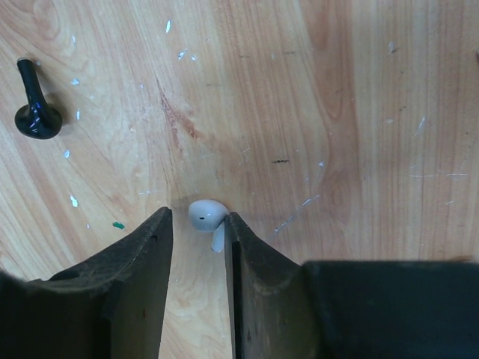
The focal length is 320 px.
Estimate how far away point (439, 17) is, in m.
0.107
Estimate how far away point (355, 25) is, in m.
0.111
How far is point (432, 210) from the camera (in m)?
0.142
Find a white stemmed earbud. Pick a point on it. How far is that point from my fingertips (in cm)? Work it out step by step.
Where the fingertips would meet: pixel (197, 216), depth ≈ 14.9 cm
White stemmed earbud: pixel (207, 211), depth ≈ 15.1 cm
Ahead = object depth − fingertip depth = 15.1 − 14.9 = 0.2 cm
Right of the fingertips ≈ 0.5 cm
Down from the fingertips ≈ -0.2 cm
Total distance = √(ahead² + right² + down²) = √(0.2² + 0.5² + (-0.2)²) = 0.6 cm
